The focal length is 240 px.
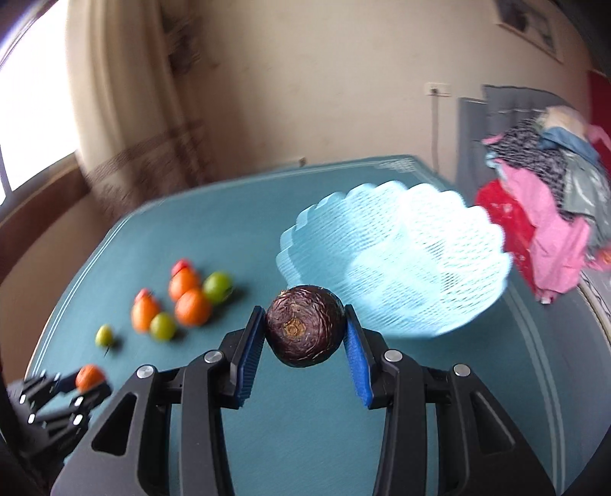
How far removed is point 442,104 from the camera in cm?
113.3

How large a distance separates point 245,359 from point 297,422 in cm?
11.6

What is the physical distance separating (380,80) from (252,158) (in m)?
0.97

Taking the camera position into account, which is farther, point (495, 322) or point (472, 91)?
point (472, 91)

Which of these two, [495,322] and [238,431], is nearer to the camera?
[238,431]

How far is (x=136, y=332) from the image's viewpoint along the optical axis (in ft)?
0.75

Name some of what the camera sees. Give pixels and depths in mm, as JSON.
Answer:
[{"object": "dark purple wrinkled round fruit", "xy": [304, 326], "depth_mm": 102}]

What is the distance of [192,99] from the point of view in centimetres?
109.6

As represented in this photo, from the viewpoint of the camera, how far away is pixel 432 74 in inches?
39.79

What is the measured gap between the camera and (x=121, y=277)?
313 millimetres

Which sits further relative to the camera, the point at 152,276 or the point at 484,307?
the point at 152,276

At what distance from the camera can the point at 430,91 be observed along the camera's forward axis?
1.09 m

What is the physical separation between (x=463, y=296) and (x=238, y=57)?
155.3 centimetres

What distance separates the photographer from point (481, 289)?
0.504 feet

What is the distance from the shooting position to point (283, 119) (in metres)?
1.28

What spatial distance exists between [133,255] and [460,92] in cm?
189.9

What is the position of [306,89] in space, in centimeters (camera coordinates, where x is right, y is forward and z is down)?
(2.2, 115.7, -96.4)

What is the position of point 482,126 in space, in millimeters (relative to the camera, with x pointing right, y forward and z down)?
(1200, 1058, -841)
